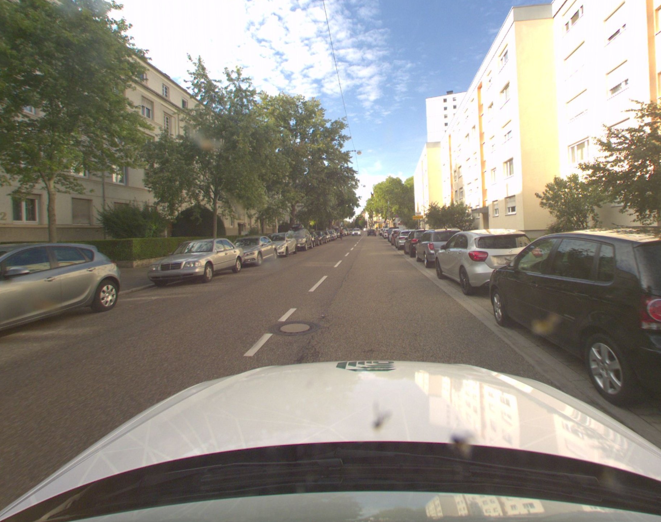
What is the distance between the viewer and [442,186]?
58.6 meters

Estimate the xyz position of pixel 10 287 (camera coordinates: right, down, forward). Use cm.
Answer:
(-481, 36, 586)

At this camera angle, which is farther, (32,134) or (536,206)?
(536,206)

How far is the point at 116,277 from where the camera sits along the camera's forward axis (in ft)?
26.6

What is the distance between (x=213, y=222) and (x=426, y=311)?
25192mm

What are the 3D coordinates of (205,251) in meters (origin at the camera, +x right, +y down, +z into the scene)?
(-4.07, -0.35, 12.13)

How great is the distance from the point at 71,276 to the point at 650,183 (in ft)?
46.6

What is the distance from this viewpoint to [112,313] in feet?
23.8

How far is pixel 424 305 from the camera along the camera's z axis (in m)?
6.85

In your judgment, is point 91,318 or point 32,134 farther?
point 32,134

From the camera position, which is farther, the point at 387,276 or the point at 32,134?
the point at 32,134

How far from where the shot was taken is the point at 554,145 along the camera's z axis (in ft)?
71.3

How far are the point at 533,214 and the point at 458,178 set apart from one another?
23.2 m

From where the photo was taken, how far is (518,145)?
2269 cm

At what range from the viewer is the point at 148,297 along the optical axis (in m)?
9.08

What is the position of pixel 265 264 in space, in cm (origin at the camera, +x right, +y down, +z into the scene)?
(-307, 10, 1745)

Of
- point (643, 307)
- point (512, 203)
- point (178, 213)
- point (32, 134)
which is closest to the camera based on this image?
point (643, 307)

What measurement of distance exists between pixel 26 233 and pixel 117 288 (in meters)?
16.8

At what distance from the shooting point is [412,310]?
6.48 meters

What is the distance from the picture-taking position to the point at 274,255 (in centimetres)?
1984

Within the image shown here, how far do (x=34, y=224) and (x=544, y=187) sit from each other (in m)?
30.5

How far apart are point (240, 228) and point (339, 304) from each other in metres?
47.4

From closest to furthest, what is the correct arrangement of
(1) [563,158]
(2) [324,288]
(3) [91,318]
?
(3) [91,318]
(2) [324,288]
(1) [563,158]
